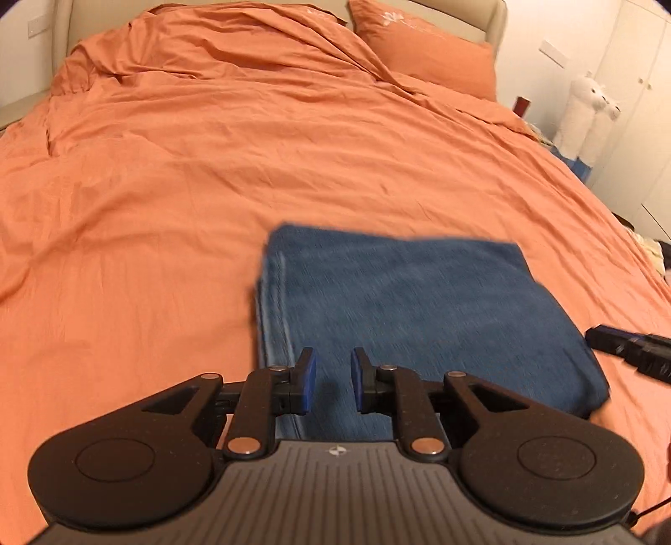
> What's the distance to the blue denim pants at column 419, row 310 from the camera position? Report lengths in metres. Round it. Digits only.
0.22
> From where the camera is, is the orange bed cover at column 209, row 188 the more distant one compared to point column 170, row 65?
No
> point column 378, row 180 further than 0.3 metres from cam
Yes
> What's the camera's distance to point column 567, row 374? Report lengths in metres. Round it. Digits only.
0.20
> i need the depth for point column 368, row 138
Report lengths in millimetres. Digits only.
470
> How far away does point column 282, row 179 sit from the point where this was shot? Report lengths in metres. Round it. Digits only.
0.34
